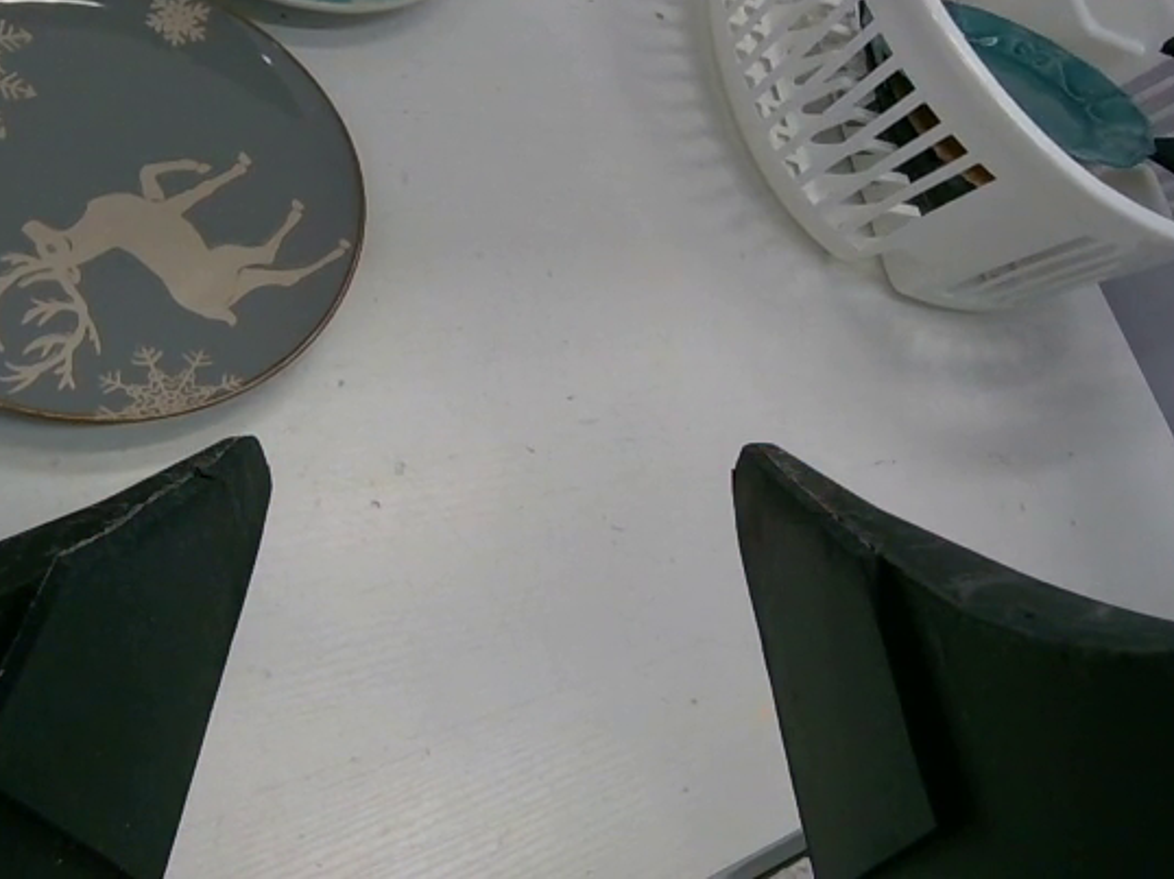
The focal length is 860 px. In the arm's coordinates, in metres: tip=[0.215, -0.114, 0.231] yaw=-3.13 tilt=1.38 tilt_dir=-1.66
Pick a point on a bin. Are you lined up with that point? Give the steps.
Bin: pixel (939, 70)
Going straight down, the gripper lands at: (246, 636)
Error right in the image ≈ 0.263 m
Error up in the image ≈ 0.270 m
Image right, in the arm's axes = (cos(yaw), sin(yaw)) = (cos(-3.13), sin(-3.13)) = (-1.000, -0.012)
Image up, in the arm's axes = (-sin(yaw), cos(yaw)) = (0.012, -1.000)
Move = error right × image right + error up × image up = 0.263 × (-1.000, -0.012) + 0.270 × (0.012, -1.000) = (-0.260, -0.273) m
Goal = tip + move = (0.215, -0.114) + (-0.260, -0.273) = (-0.045, -0.387) m
Distance to move = √((-0.260)² + (-0.273)²) = 0.377 m
Lined up (within 0.02 m)? 0.377 ≥ 0.02, so no
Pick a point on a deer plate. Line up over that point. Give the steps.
Deer plate: pixel (88, 190)
Going straight down, the gripper lands at: (246, 636)
Error right in the image ≈ -0.092 m
Error up in the image ≈ 0.168 m
Image right, in the arm's axes = (cos(yaw), sin(yaw)) = (cos(-3.13), sin(-3.13)) = (-1.000, -0.012)
Image up, in the arm's axes = (-sin(yaw), cos(yaw)) = (0.012, -1.000)
Move = error right × image right + error up × image up = -0.092 × (-1.000, -0.012) + 0.168 × (0.012, -1.000) = (0.094, -0.167) m
Goal = tip + move = (0.215, -0.114) + (0.094, -0.167) = (0.309, -0.281) m
Distance to move = √(0.094² + (-0.167)²) = 0.192 m
Lined up before the move (within 0.02 m)? 0.192 ≥ 0.02, so no
